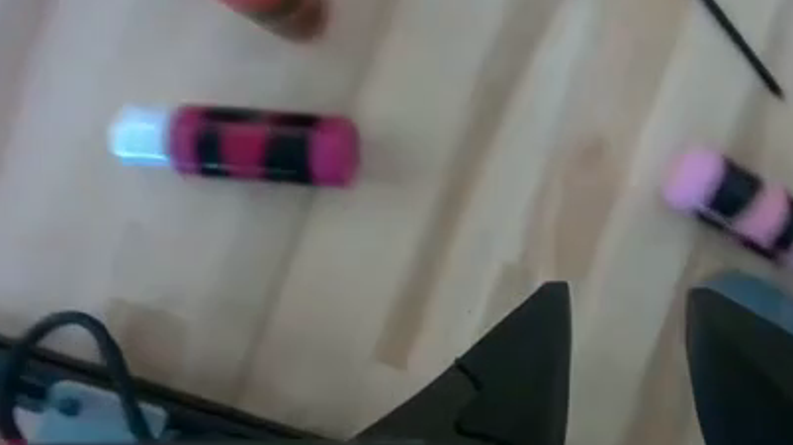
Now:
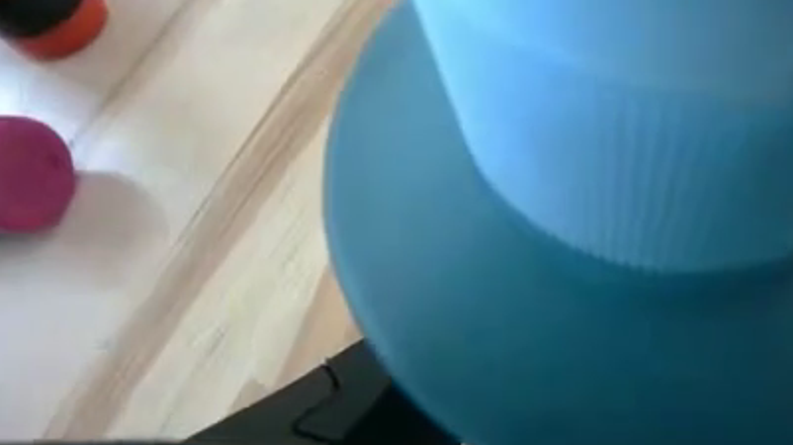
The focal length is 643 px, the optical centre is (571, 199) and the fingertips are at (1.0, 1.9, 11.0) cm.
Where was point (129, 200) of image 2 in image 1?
[398, 150]
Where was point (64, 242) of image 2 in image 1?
[364, 186]
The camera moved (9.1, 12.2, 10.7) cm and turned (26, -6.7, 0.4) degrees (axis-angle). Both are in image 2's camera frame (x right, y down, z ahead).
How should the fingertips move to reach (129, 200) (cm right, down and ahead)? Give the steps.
In image 1: (398, 150)
Lens distortion: small
Corrected for the turn = (398, 150) rotated by (-26, 6.7, -0.4) degrees = (469, 453)
Shift in x = 469 − 129 = 340 px
Pixels from centre = 469 − 571 = -102 px
Depth = (focal length × move right − pixels from centre × move ahead) ÷ shift = (643 × 9.1 − (-102) × 10.7) ÷ 340 = (5851.3 − (-1091.4)) ÷ 340 = 6942.7 ÷ 340 = 20.4 cm
Right of the camera ≈ -14.2 cm
Down from the camera ≈ 0.0 cm
Offset = (right, down, depth) − fingertips = (-14.2, 0.0, 20.4) − (1.0, 1.9, 11.0) = (-15.2, -1.9, 9.4) cm
If I closed now, would that point be between the fingertips? no
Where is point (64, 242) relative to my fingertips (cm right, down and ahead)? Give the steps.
In image 1: (364, 186)
Lens distortion: small
Corrected for the turn = (364, 186) rotated by (-26, 6.7, -0.4) degrees = (430, 494)
Shift in x = 430 − 64 = 366 px
Pixels from centre = 430 − 571 = -141 px
Depth = (focal length × move right − pixels from centre × move ahead) ÷ shift = (643 × 9.1 − (-141) × 10.7) ÷ 366 = (5851.3 − (-1508.7)) ÷ 366 = 7360 ÷ 366 = 20.1 cm
Right of the camera ≈ -16.1 cm
Down from the camera ≈ 1.3 cm
Offset = (right, down, depth) − fingertips = (-16.1, 1.3, 20.1) − (1.0, 1.9, 11.0) = (-17.1, -0.6, 9.1) cm
If I closed now, would that point be between the fingertips? no
